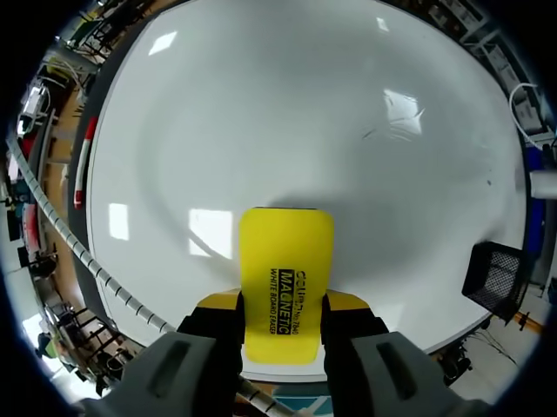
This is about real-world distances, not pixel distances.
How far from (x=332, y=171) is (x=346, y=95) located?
73mm

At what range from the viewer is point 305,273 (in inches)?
3.41

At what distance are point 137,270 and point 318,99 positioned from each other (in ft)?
0.802

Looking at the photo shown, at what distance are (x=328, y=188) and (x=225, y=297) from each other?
0.338 feet

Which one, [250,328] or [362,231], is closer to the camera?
[250,328]

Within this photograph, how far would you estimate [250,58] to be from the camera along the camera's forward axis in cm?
13.0

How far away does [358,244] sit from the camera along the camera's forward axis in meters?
0.137

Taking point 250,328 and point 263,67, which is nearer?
point 250,328

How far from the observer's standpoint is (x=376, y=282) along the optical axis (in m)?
0.138

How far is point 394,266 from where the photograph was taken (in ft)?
0.450

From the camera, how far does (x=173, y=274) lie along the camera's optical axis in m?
0.143

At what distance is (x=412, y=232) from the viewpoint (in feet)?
0.443

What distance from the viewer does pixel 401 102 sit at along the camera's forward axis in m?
0.128

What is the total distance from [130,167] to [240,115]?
12.8 centimetres

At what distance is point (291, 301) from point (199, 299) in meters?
0.105

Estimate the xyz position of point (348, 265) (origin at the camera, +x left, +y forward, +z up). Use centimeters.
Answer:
(-5.3, 13.8, -4.3)

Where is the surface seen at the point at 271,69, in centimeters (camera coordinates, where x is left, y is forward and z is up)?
(1.0, 13.0, 13.2)

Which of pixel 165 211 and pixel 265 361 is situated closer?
pixel 265 361

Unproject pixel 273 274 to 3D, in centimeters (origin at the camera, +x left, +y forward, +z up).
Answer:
(0.5, 8.7, -3.1)

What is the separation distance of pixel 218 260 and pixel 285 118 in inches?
5.02

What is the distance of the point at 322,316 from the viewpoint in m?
0.085
